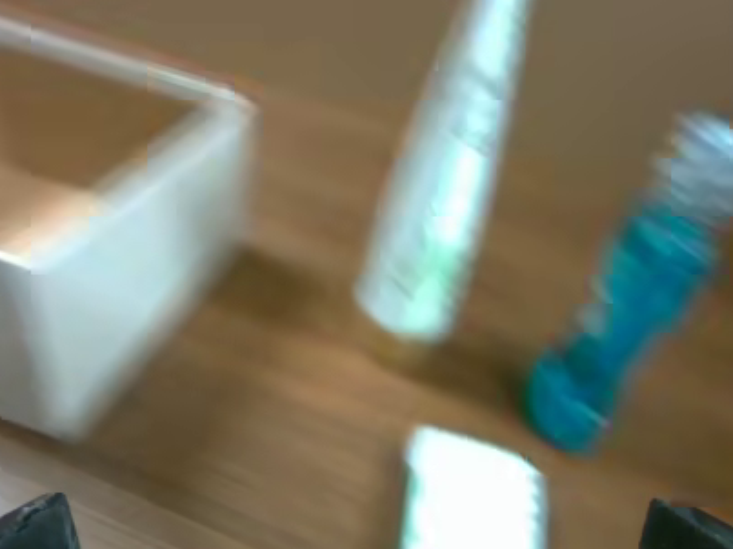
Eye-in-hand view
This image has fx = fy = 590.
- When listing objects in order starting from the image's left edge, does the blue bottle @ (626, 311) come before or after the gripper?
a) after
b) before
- a) after
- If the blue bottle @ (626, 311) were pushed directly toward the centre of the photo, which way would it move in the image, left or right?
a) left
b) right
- a) left
